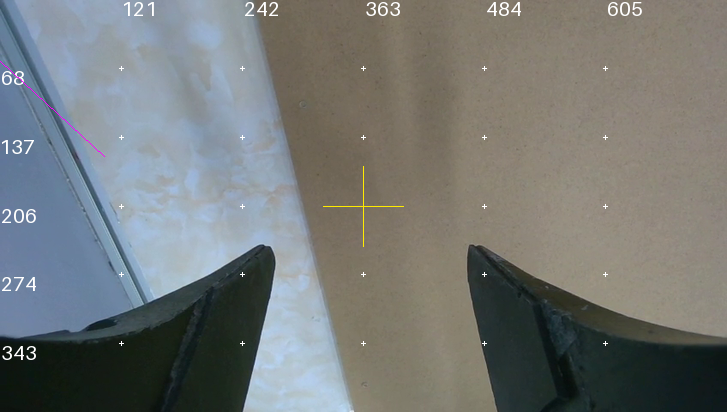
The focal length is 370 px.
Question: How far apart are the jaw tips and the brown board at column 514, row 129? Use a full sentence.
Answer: Right now, the brown board at column 514, row 129 is 4.4 inches from the gripper tips.

